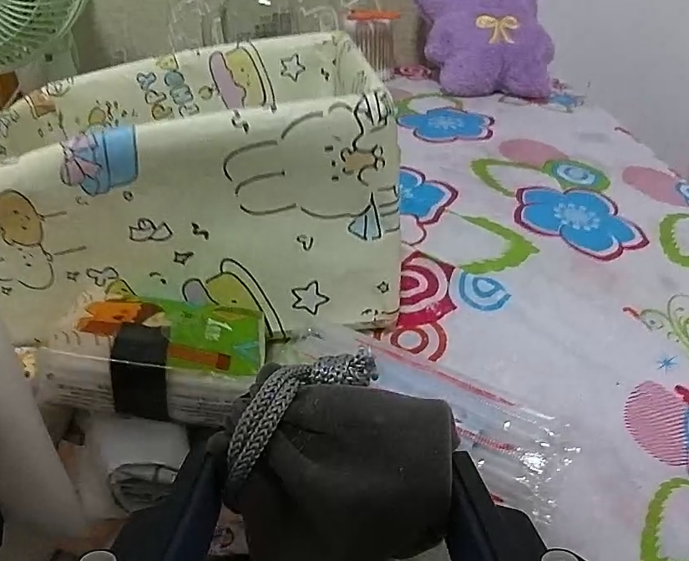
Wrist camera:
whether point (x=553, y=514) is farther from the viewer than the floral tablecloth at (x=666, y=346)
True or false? False.
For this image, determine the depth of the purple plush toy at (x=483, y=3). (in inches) 17.9 inches.
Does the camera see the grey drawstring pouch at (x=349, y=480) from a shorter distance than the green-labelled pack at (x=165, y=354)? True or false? True.
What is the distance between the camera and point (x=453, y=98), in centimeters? 48.2 centimeters.
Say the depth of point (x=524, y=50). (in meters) 0.459 meters.
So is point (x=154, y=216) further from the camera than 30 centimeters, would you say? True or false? False.
